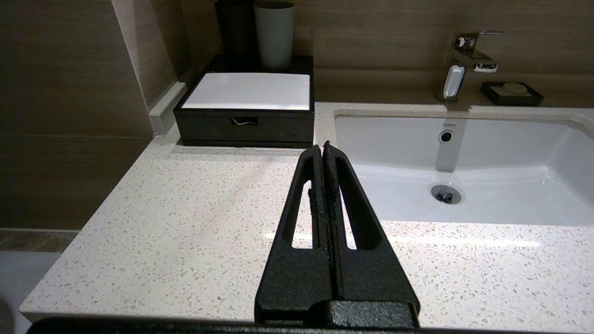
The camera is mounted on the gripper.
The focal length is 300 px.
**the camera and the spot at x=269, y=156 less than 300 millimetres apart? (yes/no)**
No.

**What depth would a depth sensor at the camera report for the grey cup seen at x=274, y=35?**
Approximately 547 millimetres.

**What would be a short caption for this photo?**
Robot gripper over a bathroom counter

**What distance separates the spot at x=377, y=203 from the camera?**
Approximately 594 millimetres.

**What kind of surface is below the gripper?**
A pale speckled stone-look countertop

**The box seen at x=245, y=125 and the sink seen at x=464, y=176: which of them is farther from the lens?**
The sink.

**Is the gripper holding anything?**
No, its fingers are closed together with nothing visible between them.

